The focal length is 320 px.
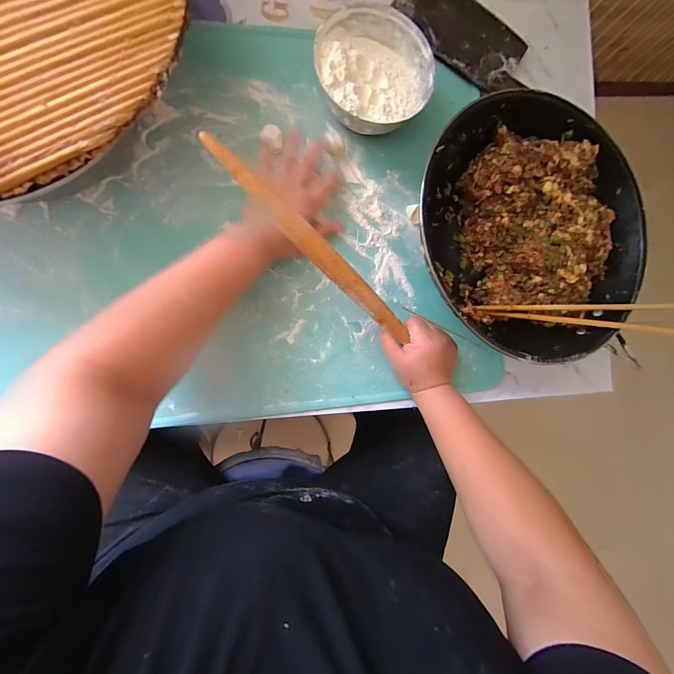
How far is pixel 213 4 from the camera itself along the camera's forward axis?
40.2 centimetres

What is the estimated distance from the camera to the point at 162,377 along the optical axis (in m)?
0.272

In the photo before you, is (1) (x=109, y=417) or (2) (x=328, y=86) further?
(2) (x=328, y=86)

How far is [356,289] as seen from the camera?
33.9cm

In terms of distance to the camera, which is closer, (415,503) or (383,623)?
(383,623)

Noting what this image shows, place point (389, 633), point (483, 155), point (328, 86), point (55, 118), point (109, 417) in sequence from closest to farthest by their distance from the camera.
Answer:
point (389, 633) → point (109, 417) → point (55, 118) → point (328, 86) → point (483, 155)

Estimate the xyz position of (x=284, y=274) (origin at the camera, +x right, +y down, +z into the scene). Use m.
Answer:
(-0.067, -0.079, 0.407)

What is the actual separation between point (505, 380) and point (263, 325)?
35.4 cm

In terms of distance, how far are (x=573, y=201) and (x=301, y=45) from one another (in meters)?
0.398

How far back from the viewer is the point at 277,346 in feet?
1.331

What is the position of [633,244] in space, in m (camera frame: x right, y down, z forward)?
(0.384, -0.119, 0.413)

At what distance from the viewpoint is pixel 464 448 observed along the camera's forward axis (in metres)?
0.330

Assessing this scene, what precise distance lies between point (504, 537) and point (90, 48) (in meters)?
0.554

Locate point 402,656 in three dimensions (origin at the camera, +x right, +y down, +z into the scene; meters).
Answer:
(0.038, 0.183, 0.183)

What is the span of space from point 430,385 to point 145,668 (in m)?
0.318

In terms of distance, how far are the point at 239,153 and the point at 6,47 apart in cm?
20.3

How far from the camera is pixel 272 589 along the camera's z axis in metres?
0.190

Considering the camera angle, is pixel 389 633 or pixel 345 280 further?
pixel 345 280

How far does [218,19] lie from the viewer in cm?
40.2

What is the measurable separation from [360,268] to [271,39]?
1.027 ft

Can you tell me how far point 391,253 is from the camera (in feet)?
1.422

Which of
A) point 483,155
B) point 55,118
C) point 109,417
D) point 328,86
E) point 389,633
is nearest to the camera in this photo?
point 389,633

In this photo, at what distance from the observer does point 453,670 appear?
0.183 meters
